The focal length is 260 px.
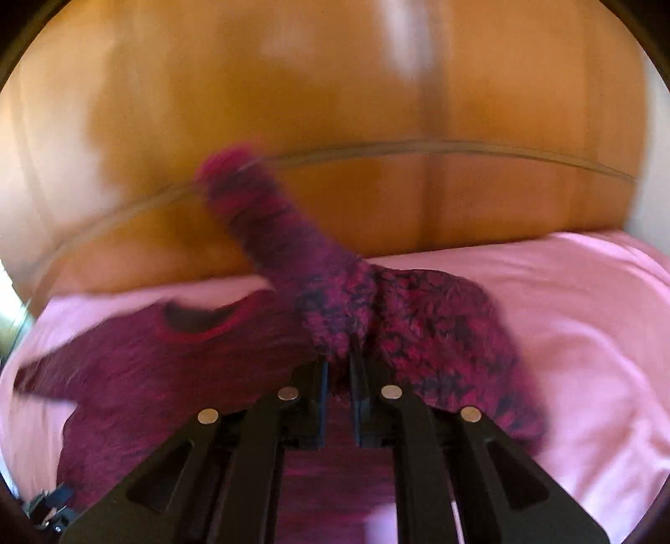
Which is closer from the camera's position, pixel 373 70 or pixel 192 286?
pixel 373 70

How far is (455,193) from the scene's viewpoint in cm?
28.5

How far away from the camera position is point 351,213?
0.306m

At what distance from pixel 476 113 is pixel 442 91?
48 mm

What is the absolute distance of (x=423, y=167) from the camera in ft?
0.862

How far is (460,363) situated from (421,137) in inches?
8.90

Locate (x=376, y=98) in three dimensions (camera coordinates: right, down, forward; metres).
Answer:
(0.042, -0.179, 0.210)

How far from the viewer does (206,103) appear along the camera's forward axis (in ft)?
0.666

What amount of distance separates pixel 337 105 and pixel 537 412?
32.7 centimetres

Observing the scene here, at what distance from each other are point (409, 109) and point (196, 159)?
242mm

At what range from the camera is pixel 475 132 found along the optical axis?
0.228 metres

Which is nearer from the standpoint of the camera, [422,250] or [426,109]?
[426,109]

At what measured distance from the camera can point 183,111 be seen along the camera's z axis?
203 millimetres

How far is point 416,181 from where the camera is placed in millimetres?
276

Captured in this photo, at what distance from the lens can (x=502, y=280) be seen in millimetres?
264

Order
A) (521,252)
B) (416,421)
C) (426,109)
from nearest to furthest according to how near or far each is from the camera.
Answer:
(416,421)
(426,109)
(521,252)

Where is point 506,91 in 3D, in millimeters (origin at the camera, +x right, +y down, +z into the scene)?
(196, -213, 185)
